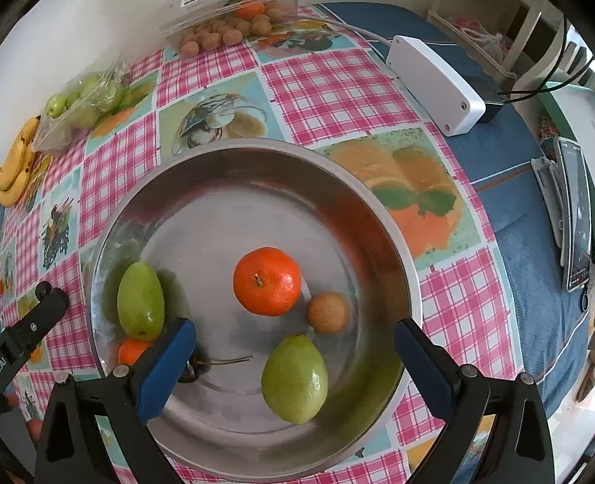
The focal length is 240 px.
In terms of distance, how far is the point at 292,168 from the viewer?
14.9 centimetres

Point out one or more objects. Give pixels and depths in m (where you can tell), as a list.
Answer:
- phone (576,214)
- small brown fruit (328,312): 0.131 m
- large tangerine (267,281): 0.123 m
- stem (226,361): 0.146 m
- steel bowl (224,171): 0.159 m
- small tangerine (132,351): 0.122 m

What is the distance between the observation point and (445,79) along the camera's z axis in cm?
14.2

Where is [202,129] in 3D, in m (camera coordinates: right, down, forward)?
(-0.087, -0.104, 0.191)

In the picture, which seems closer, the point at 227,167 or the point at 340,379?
the point at 340,379

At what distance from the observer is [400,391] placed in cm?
10.5

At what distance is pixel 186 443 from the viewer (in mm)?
112

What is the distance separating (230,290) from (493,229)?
0.711 feet

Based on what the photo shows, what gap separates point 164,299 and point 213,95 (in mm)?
197

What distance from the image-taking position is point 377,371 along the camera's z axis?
124 mm

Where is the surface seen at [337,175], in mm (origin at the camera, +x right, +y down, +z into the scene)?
(24, -39, 137)

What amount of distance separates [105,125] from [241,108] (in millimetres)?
200

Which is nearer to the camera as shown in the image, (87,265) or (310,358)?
(310,358)

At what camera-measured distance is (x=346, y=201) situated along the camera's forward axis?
0.462 ft

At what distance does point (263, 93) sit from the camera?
19.6 cm

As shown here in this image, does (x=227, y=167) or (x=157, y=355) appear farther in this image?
(x=227, y=167)

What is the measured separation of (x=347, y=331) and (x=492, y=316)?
12.4 centimetres

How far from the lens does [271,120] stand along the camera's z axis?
0.189 meters
